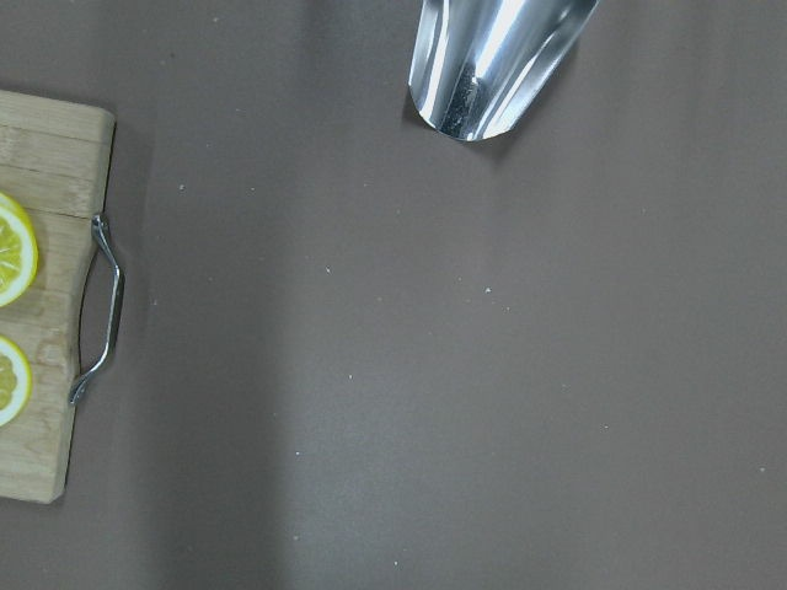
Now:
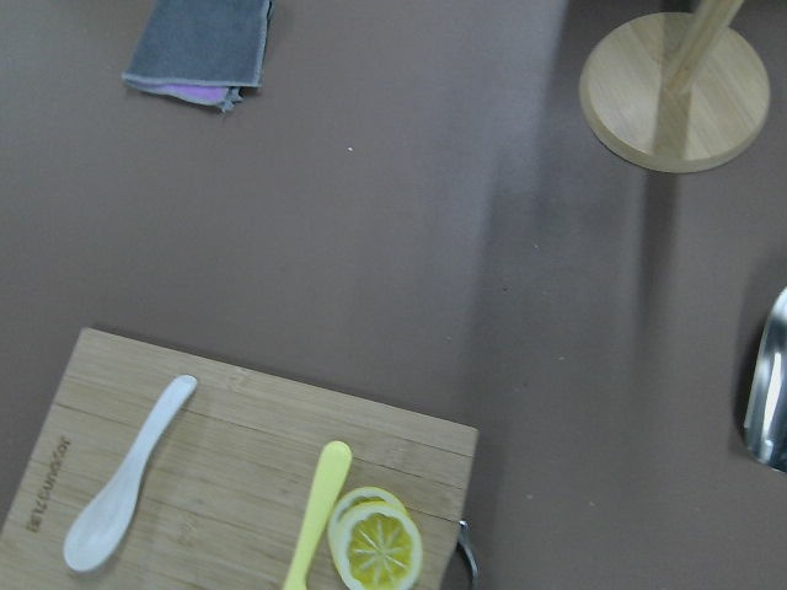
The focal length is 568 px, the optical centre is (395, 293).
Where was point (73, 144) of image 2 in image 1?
out of view
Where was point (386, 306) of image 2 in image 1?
out of view
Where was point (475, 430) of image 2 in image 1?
[102, 111]
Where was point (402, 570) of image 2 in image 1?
[15, 273]
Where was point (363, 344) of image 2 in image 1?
out of view
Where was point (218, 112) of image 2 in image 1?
out of view
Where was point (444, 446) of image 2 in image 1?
[64, 132]
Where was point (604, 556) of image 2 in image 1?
[266, 242]
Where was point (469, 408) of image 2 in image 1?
[104, 89]
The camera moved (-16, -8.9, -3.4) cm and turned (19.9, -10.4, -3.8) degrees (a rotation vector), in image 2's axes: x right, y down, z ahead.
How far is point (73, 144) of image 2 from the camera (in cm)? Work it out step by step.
In image 1: out of view, so can't triangulate
Depth by eye ≈ 53.7 cm
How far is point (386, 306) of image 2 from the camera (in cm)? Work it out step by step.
In image 1: out of view, so can't triangulate
Depth by eye ≈ 45.5 cm
